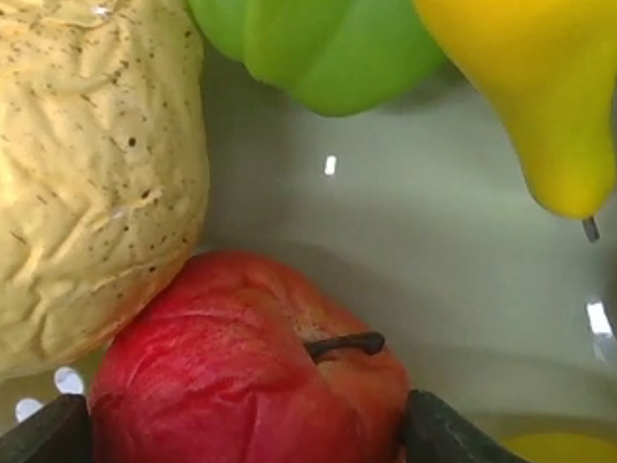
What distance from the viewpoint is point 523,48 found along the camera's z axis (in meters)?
0.093

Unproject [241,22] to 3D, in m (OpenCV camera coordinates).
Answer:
(-0.011, -0.032, 0.121)

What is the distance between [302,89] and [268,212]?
0.155ft

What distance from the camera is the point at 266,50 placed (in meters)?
0.124

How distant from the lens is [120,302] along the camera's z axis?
0.121 meters

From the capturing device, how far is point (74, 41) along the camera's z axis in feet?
0.371

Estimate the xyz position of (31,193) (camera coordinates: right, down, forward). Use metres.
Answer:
(-0.040, -0.005, 0.107)

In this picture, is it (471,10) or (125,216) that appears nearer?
(471,10)

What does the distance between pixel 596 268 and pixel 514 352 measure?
0.025 meters

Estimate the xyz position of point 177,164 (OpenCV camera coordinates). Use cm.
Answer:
(-2.1, -1.0, 12.1)

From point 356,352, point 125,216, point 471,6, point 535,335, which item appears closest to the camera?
point 471,6

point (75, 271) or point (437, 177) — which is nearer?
point (75, 271)

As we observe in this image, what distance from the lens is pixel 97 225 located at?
0.112 metres

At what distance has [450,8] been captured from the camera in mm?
94

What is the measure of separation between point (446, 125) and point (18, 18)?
0.085 meters

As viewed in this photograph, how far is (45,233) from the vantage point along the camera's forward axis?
0.109m

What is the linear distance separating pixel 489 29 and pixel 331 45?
3.4 centimetres

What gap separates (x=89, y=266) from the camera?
0.113 m

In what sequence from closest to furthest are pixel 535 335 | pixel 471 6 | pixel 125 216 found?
pixel 471 6, pixel 125 216, pixel 535 335

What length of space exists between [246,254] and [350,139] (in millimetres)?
34

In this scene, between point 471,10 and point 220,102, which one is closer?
point 471,10

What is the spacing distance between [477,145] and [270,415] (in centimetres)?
7.2

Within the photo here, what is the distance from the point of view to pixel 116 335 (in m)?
0.133
